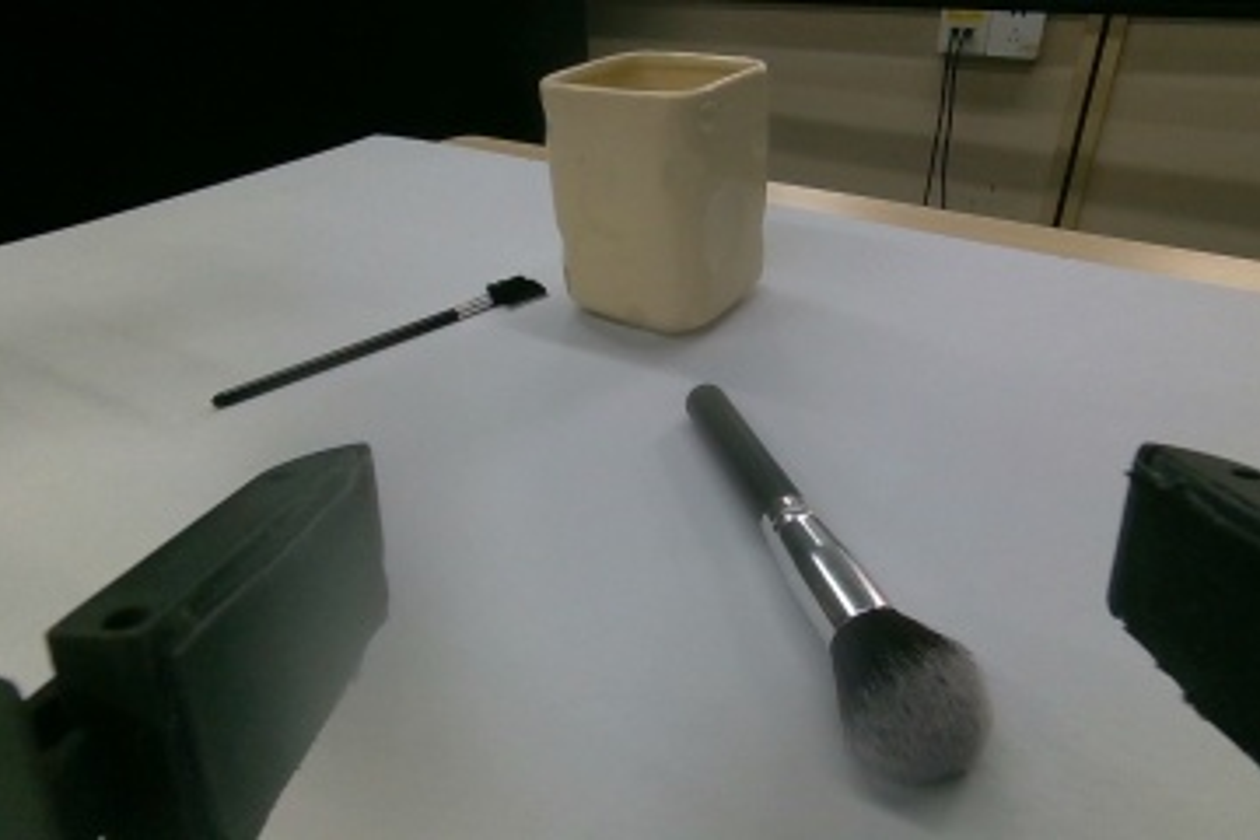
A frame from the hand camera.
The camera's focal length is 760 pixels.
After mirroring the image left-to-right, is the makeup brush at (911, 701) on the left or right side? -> left
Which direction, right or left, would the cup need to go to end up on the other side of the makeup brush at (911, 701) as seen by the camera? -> right
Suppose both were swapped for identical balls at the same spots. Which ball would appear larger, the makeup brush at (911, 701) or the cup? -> the makeup brush
